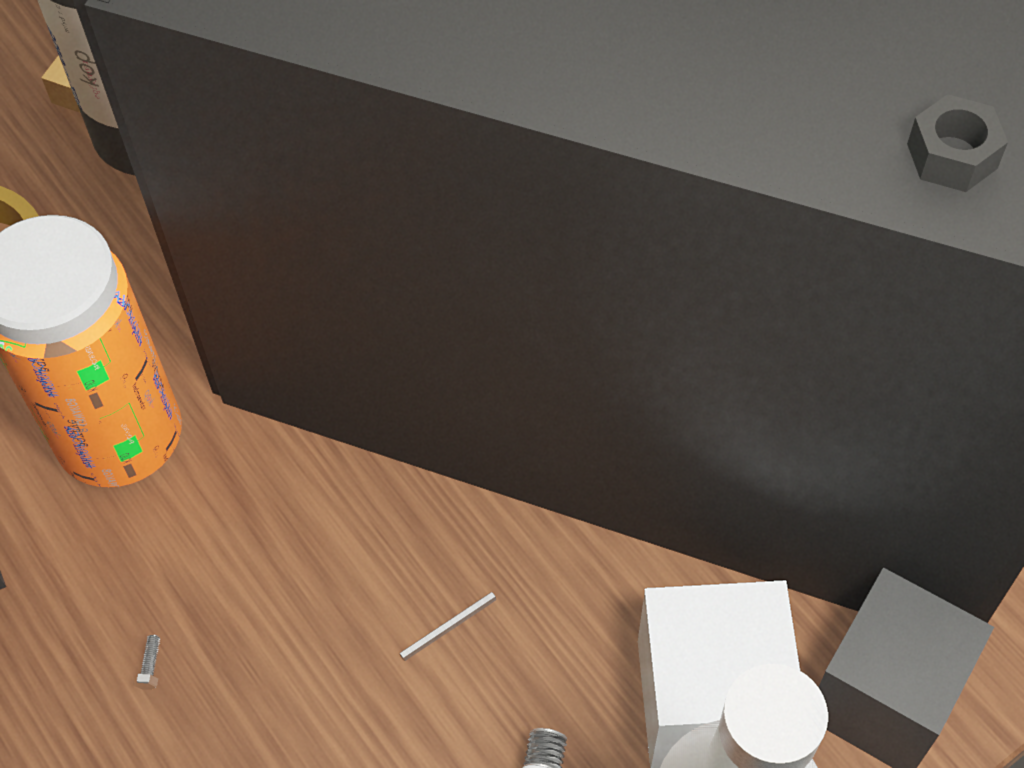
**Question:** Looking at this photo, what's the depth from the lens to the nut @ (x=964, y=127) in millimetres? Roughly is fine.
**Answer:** Approximately 504 mm.

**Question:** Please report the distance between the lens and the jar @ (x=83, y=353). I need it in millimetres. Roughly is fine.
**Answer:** 657 mm, roughly.

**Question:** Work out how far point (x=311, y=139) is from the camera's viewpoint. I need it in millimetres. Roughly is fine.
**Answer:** Somewhere near 564 mm.

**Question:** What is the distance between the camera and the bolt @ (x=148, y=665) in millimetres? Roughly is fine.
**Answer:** Approximately 705 mm.

